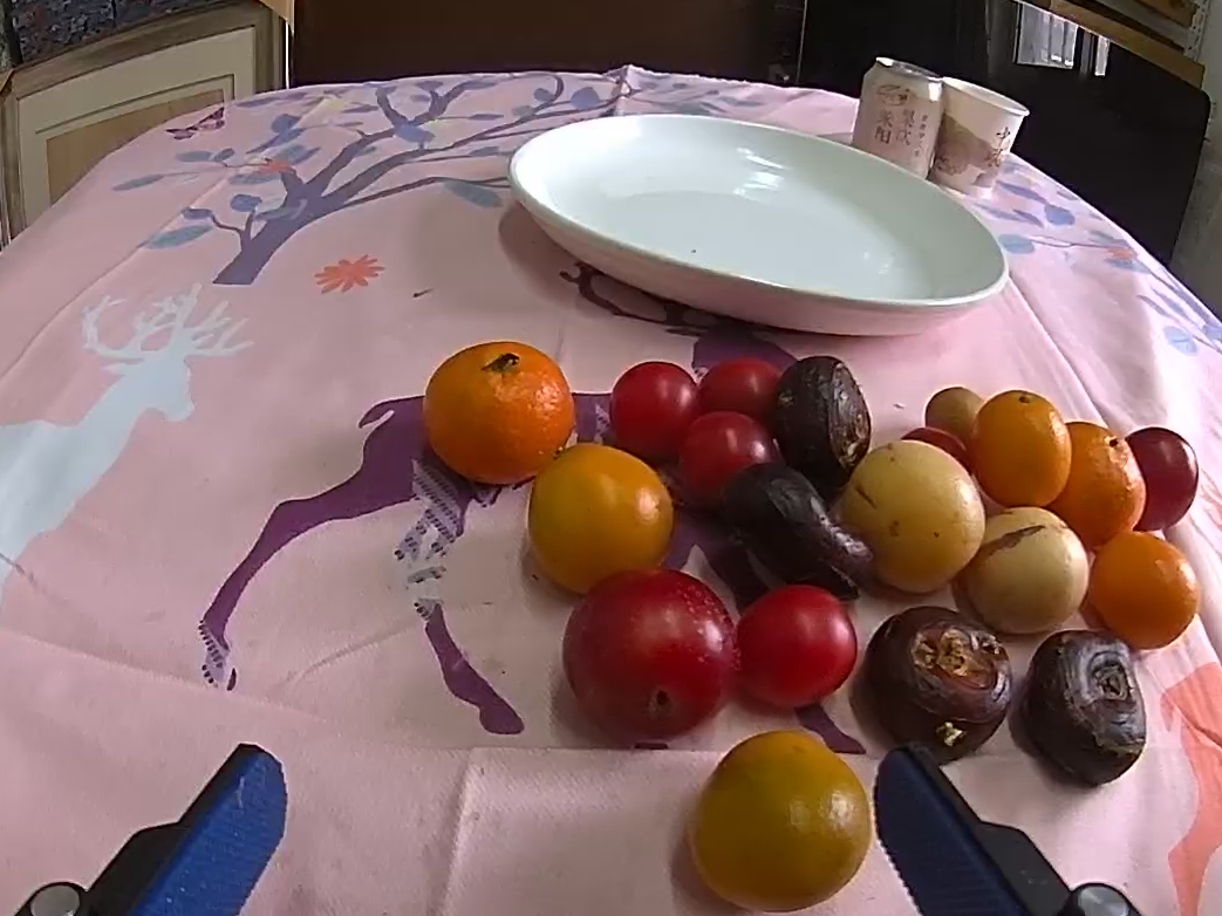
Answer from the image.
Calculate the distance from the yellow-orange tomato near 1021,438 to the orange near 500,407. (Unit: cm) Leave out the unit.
15.5
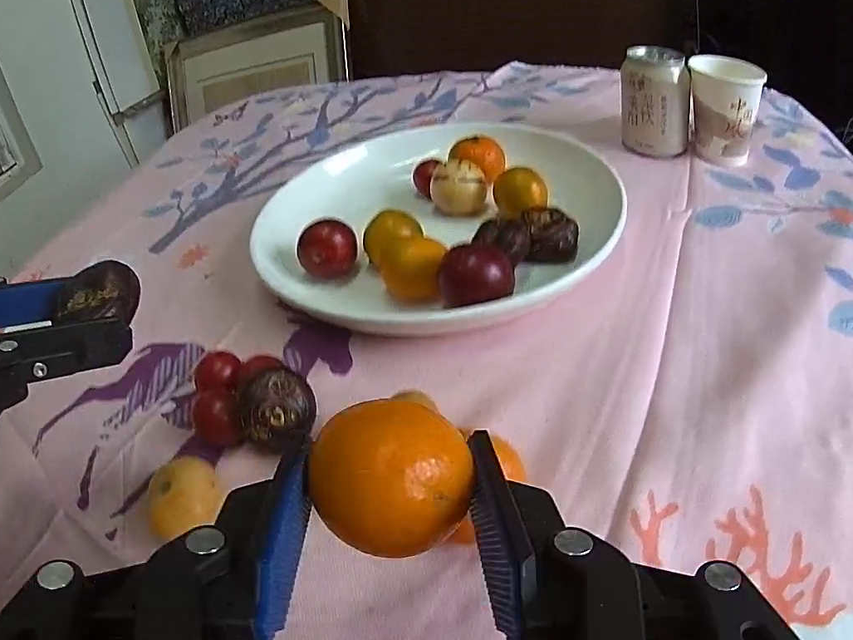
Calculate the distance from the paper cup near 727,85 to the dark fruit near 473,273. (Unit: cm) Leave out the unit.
28.5
